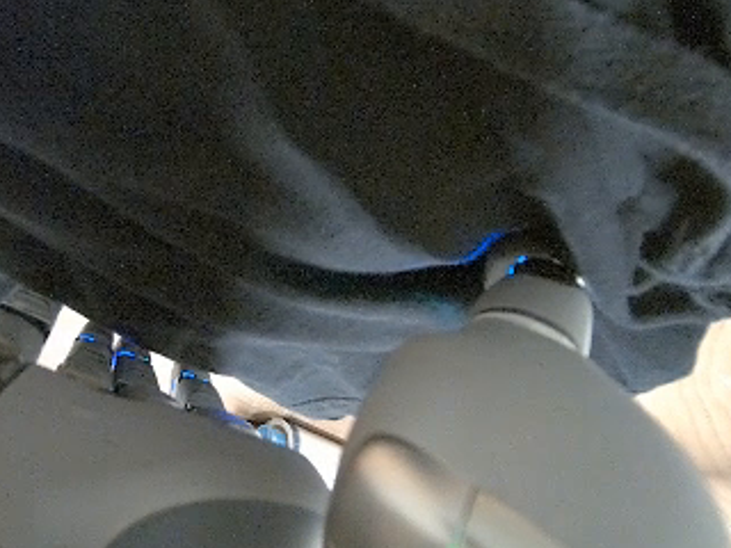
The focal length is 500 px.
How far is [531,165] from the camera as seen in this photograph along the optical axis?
0.087 m

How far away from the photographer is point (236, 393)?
0.403 meters

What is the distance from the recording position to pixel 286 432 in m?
0.435

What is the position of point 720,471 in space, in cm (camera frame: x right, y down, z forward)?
(22.4, 12.1, 40.1)

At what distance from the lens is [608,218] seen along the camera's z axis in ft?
0.314

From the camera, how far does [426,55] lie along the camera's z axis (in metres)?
0.076

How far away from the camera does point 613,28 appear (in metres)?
0.076

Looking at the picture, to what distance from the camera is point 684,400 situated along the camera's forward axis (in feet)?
0.967

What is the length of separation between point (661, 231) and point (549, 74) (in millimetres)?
39

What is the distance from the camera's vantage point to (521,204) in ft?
0.300

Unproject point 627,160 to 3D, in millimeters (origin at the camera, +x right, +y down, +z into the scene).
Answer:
(38, -16, 90)

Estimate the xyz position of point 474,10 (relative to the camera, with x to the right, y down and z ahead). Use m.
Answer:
(0.013, -0.032, 0.072)

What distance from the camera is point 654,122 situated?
0.083 meters
